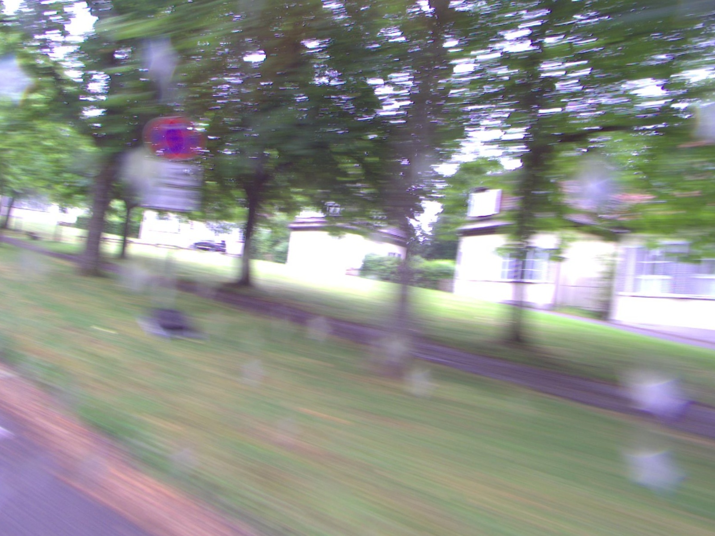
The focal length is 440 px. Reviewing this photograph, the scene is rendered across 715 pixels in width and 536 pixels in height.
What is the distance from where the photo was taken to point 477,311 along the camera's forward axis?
15.5 metres

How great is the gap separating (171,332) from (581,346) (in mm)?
8798

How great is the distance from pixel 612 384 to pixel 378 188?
26.0ft

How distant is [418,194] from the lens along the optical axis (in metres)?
5.13

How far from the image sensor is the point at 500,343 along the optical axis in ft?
30.2

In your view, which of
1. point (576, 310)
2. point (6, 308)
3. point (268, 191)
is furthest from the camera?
point (576, 310)

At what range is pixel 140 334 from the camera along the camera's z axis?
578 cm

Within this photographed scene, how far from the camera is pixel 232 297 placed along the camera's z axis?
11.9 metres

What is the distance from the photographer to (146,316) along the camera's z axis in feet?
23.1

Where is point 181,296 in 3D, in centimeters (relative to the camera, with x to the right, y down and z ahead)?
(-400, 62, 981)

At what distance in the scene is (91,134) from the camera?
9.59 metres

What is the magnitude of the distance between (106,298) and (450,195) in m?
10.4

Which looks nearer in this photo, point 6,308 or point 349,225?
point 6,308

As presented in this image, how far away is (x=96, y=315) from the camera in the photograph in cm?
654

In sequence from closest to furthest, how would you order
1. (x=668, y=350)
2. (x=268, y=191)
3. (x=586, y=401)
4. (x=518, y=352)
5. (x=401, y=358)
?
1. (x=401, y=358)
2. (x=586, y=401)
3. (x=518, y=352)
4. (x=668, y=350)
5. (x=268, y=191)

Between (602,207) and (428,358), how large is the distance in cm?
638

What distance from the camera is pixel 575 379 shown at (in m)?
7.20

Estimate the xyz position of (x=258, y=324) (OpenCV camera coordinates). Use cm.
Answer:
(-172, 94, 750)

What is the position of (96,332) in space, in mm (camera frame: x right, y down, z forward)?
(-3435, 815, 5605)

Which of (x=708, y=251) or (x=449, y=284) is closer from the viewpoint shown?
(x=708, y=251)

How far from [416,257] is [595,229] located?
28.7ft

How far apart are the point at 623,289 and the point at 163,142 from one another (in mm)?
18029

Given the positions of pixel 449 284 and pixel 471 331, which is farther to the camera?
pixel 449 284
